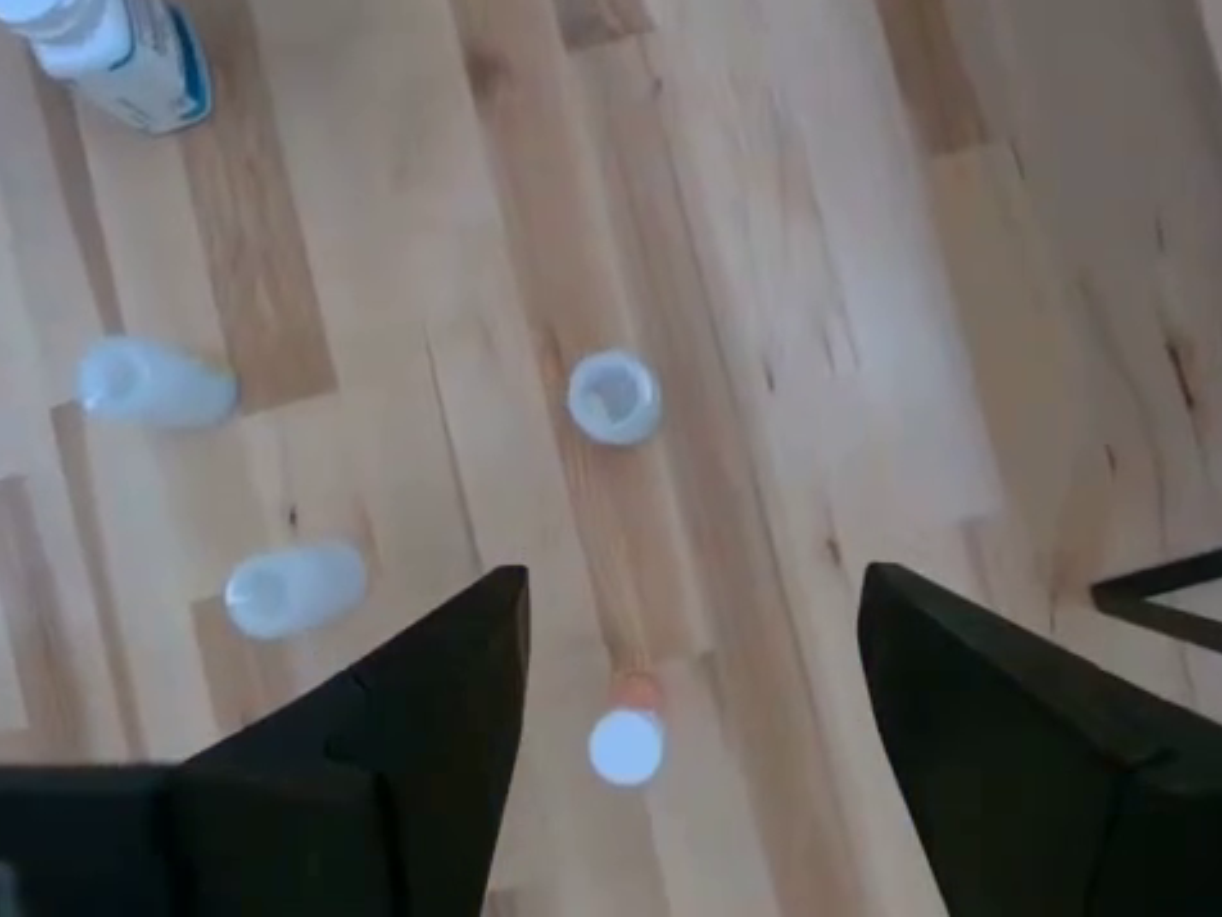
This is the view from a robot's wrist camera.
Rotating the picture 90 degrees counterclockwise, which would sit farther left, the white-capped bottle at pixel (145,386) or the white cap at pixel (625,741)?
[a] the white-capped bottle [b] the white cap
[a]

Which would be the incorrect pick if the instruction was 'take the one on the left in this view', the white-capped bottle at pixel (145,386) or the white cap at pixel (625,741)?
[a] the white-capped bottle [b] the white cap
[b]

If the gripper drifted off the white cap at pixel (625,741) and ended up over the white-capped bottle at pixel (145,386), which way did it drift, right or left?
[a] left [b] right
[a]

